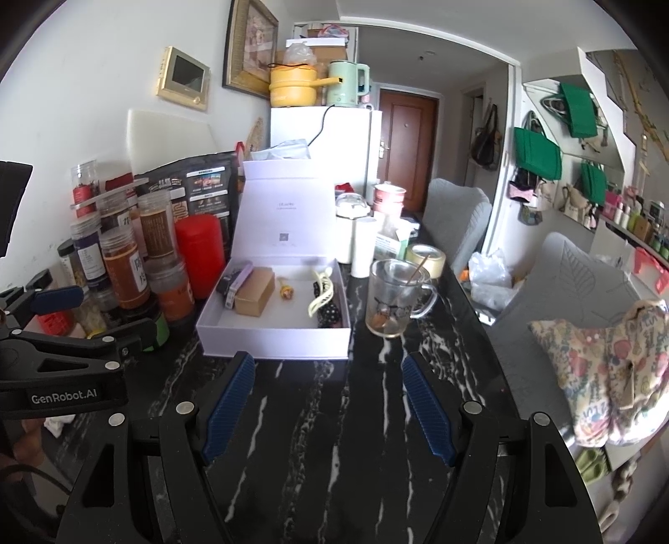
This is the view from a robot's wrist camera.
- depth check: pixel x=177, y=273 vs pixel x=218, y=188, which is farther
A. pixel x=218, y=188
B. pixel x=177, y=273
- A
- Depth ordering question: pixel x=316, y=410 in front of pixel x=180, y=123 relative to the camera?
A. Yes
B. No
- A
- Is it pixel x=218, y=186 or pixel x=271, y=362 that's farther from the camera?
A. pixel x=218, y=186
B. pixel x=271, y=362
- A
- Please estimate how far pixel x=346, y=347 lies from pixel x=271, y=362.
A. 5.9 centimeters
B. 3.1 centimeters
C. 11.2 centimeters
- C
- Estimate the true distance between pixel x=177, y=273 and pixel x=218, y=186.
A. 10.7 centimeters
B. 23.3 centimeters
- B
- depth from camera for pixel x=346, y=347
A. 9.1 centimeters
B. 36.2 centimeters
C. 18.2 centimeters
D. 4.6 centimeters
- B
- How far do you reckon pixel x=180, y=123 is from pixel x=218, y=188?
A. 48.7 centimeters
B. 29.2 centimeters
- B
